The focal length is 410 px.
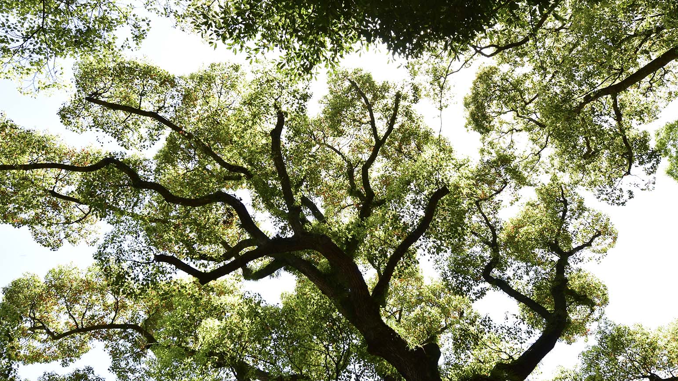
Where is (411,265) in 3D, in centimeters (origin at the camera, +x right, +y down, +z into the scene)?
(199, 207, 1102)

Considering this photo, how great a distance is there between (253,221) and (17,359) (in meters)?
9.98

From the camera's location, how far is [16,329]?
42.4 ft

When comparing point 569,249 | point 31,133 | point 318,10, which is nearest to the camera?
point 318,10

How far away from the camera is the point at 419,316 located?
44.6 ft

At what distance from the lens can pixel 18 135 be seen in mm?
11348

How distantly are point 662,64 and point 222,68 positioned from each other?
11833 mm

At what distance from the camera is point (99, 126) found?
1212 cm

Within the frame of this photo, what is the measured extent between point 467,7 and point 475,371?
839 centimetres

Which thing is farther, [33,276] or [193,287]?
[33,276]

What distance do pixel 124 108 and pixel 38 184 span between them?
3.43 metres

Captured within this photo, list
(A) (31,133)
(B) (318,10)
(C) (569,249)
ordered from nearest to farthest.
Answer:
1. (B) (318,10)
2. (A) (31,133)
3. (C) (569,249)

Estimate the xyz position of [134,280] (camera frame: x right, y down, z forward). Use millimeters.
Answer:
(-4435, 1971, 8783)

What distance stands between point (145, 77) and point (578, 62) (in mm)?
12055

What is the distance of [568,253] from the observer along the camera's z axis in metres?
13.9

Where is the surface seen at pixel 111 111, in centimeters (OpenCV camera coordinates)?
(-669, -232, 1218)

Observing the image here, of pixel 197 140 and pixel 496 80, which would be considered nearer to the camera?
pixel 197 140

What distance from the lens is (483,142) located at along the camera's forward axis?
1560cm

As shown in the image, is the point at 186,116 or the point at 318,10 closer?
the point at 318,10

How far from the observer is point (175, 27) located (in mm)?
10417

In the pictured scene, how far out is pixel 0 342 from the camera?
31.0 feet

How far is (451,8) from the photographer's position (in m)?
6.23

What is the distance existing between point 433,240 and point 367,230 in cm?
196
